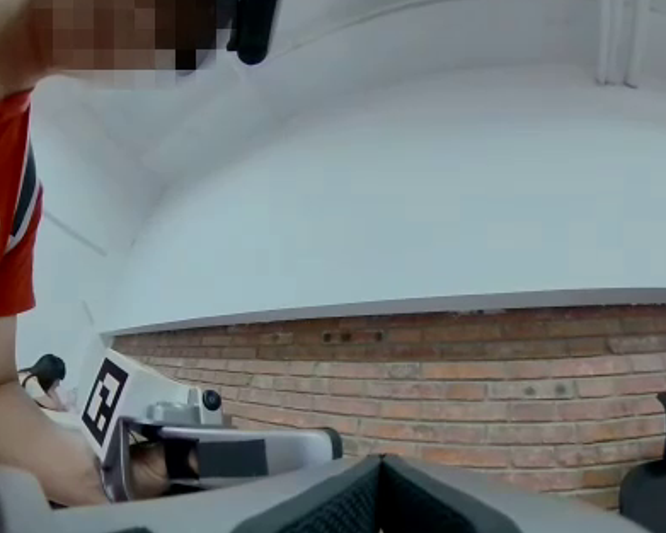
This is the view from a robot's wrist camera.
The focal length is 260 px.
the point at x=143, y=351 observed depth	155.9 cm
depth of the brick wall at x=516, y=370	53.8 cm
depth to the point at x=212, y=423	17.4 cm
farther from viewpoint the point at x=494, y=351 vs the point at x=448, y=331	The point at x=448, y=331
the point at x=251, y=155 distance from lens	191.0 cm
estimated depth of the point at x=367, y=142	127.0 cm
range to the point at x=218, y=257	129.6 cm
